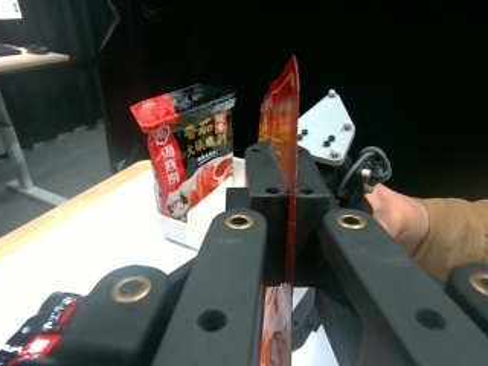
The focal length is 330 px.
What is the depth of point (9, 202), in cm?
167.8
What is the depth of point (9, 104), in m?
1.97
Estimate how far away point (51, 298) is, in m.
0.39
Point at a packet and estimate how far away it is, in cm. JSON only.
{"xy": [185, 118], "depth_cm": 43.4}
